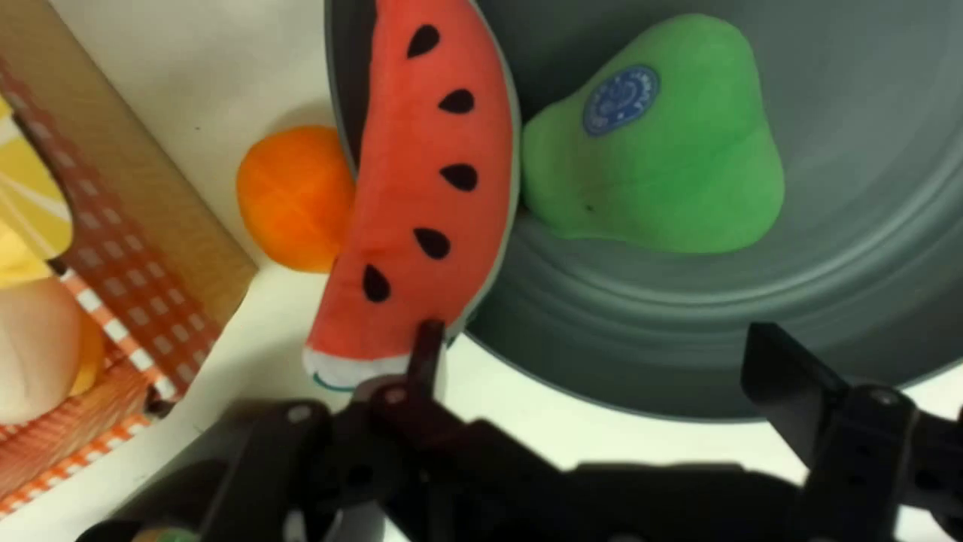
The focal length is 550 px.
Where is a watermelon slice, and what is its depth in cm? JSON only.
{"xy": [429, 189], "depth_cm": 15.9}
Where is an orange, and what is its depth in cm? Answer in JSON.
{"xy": [300, 197], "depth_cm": 19.4}
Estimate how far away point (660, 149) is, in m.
0.14
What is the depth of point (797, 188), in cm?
20.3
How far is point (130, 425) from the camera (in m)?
0.17
